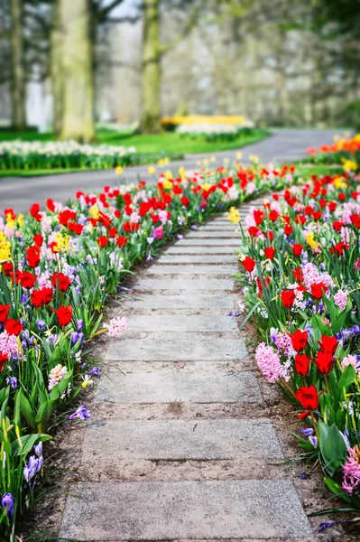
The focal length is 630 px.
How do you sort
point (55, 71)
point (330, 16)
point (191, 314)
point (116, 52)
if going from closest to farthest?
point (191, 314) < point (330, 16) < point (55, 71) < point (116, 52)

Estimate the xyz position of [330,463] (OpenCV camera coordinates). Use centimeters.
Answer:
(49, 63, 205)

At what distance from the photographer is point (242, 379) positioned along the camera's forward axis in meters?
2.96

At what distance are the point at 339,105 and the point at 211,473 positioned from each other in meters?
45.0

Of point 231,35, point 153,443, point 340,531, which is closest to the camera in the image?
point 340,531

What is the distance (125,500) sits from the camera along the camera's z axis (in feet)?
6.68

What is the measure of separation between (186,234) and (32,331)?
3.51 m

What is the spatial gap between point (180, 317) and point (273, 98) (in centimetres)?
5328

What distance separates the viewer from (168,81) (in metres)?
50.1

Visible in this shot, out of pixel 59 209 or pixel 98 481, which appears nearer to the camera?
pixel 98 481

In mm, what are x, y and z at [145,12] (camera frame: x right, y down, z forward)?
(-1325, -9989, 24203)

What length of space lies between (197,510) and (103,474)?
39 centimetres

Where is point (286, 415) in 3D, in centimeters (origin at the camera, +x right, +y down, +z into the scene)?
(45, 61, 262)

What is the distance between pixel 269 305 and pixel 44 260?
1.53 metres

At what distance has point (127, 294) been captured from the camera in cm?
425

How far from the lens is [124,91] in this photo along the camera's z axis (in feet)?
239

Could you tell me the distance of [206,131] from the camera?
23.8 metres

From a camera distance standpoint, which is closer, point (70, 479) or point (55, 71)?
point (70, 479)

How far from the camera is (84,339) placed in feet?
10.6

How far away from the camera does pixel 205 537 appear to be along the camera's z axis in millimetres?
1864

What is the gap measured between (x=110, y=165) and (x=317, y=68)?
35324 millimetres

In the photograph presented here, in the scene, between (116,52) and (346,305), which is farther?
(116,52)

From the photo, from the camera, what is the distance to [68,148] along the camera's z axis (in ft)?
43.2
